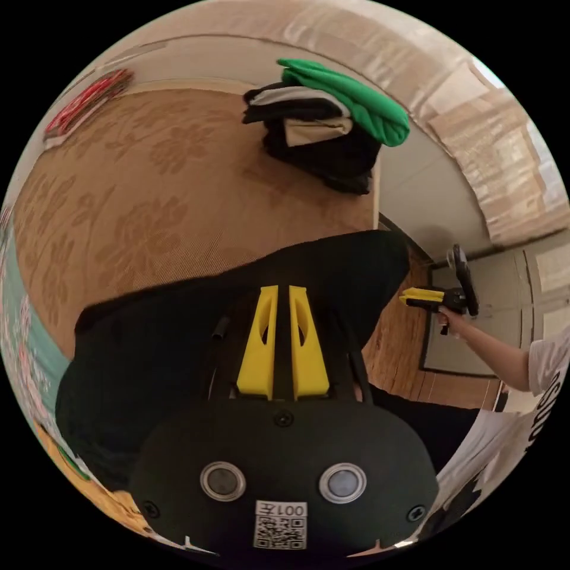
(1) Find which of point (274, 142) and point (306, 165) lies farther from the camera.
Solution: point (306, 165)
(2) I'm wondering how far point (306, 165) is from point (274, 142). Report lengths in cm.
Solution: 10.3
